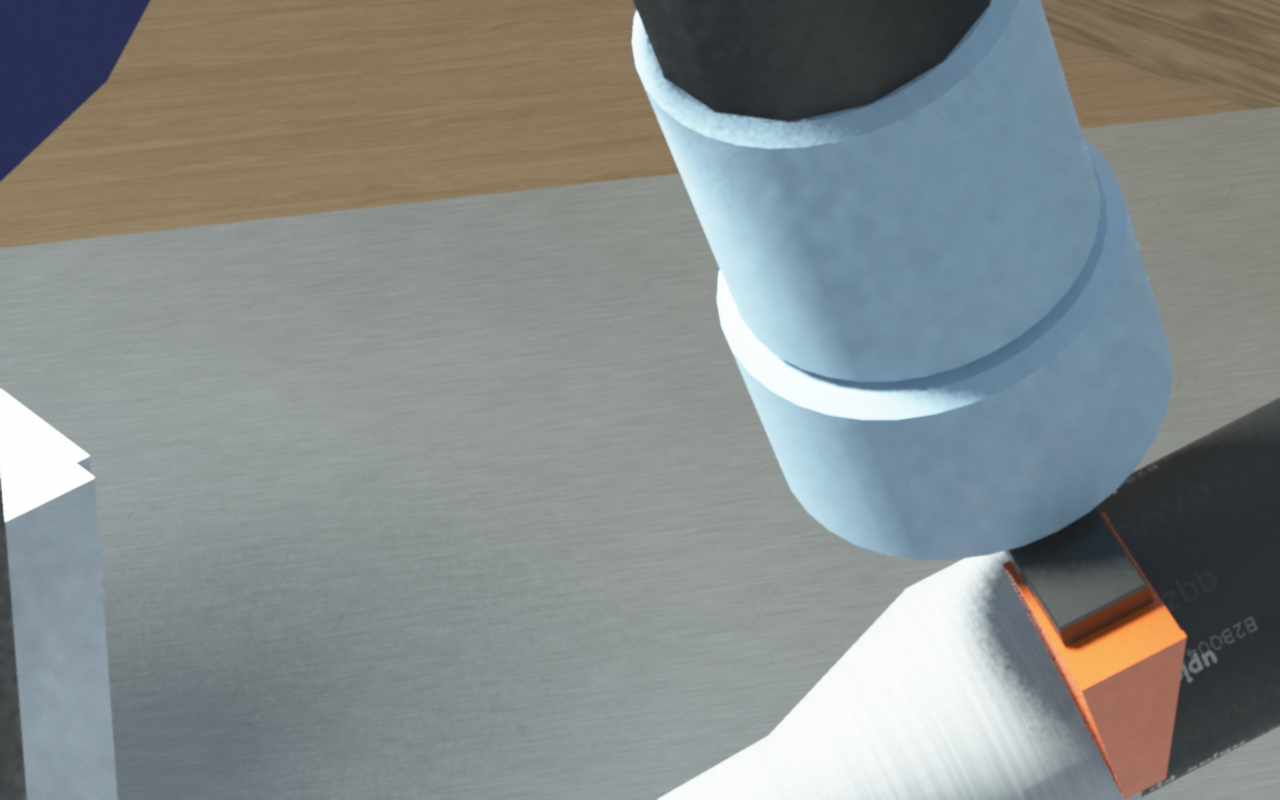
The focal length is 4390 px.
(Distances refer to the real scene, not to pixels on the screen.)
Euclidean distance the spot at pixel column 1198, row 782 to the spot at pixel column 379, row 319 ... 1.0 ft.
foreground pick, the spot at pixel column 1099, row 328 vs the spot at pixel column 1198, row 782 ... The spot at pixel column 1099, row 328.
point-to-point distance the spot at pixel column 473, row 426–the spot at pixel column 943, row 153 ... 2.0 ft.
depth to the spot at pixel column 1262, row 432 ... 2.9 ft.
